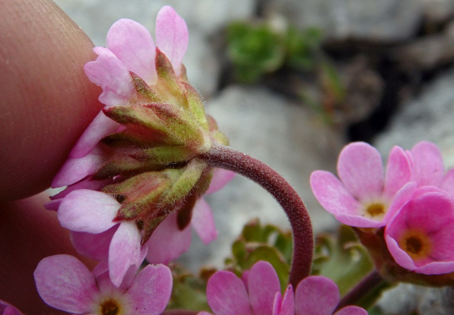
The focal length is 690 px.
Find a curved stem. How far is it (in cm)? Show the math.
Pixel: (282, 198)
Edge pixels: (216, 143), (312, 258)
Size in the image = √((312 - 216)² + (258 - 143)²) = 150 px
Actual size ≈ 1.2 cm
Distance = focal length × actual size / size in the image = 690 × 1.2 / 150 = 5.5 cm
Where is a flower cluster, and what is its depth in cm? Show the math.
Pixel: (141, 153)
Edge pixels: (118, 285), (166, 6)
Size in the image = √((166 - 118)² + (285 - 6)²) = 283 px
Actual size ≈ 2.3 cm
Distance = focal length × actual size / size in the image = 690 × 2.3 / 283 = 5.6 cm
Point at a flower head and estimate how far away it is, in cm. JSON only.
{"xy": [364, 185], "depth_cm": 6.1}
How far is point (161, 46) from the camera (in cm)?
5.9
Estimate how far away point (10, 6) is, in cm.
5.5
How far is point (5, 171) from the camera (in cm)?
5.7
